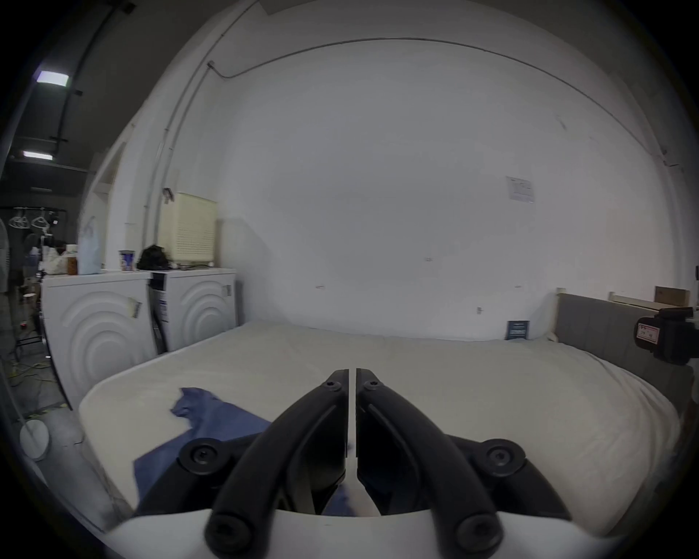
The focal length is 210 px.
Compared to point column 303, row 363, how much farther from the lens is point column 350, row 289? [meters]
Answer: 0.504 meters
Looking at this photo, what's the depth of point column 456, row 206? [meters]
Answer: 1.089 meters
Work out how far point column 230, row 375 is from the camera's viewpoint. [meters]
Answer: 0.583 meters
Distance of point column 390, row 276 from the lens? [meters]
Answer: 1.194 meters
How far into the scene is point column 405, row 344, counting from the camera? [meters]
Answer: 1.015 meters
